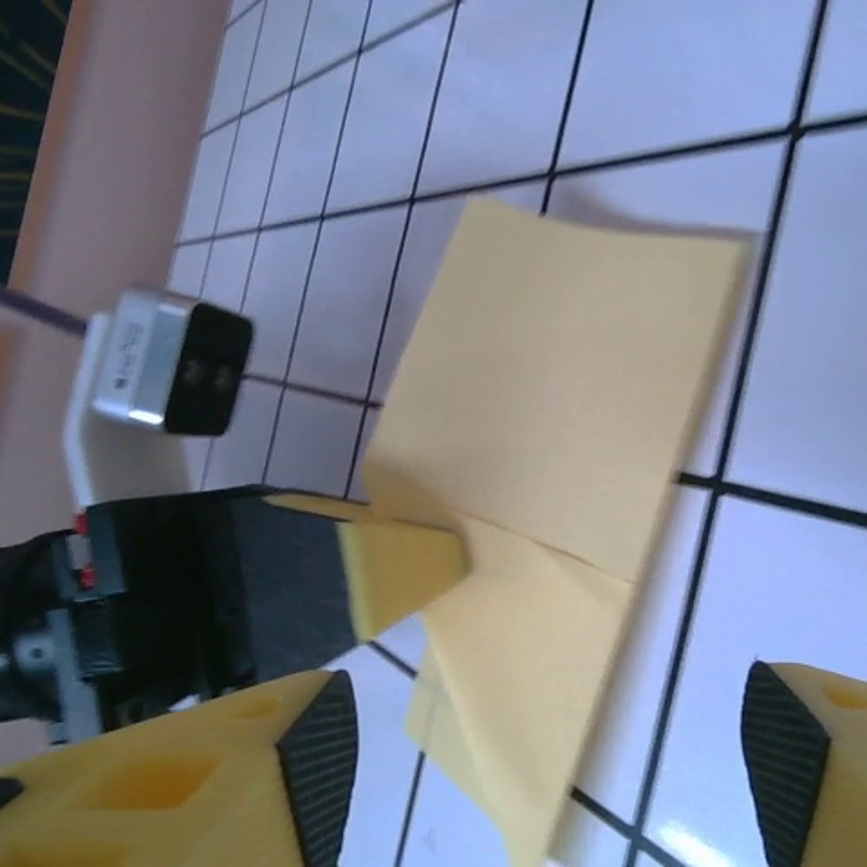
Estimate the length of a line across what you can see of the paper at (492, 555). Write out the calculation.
True size ≈ 20.1 cm
Edge pixels: (425, 749), (607, 229)
Size in the image = sqrt((607 - 425)^2 + (749 - 229)^2) = 551 px
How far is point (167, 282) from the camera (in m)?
0.65
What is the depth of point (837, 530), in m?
0.17
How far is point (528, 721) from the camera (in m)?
0.22
